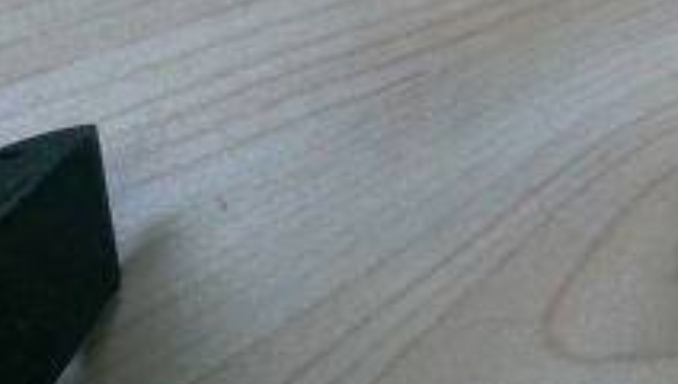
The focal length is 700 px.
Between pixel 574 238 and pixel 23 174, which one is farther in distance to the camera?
pixel 574 238

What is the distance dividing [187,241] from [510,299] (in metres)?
0.046

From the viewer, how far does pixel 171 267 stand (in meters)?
0.099

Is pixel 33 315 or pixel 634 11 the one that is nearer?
pixel 33 315

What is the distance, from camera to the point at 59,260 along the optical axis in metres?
0.079

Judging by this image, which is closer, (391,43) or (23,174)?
(23,174)

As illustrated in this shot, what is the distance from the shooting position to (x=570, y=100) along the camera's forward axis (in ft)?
0.341

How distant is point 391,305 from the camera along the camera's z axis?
9.5cm

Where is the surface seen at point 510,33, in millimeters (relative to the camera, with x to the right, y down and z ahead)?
(28, -26, 109)

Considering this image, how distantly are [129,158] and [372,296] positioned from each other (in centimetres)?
4.1

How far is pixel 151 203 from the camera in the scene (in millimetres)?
103

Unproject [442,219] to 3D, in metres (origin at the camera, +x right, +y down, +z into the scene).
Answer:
(0.015, 0.004, 0.099)

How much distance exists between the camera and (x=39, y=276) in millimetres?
75

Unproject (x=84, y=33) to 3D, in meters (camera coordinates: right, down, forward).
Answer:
(-0.041, -0.026, 0.114)

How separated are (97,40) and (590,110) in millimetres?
78

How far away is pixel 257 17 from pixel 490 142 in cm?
4.3

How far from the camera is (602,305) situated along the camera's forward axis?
9.3cm

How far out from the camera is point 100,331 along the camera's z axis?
97 mm

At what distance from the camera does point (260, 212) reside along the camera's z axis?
101mm
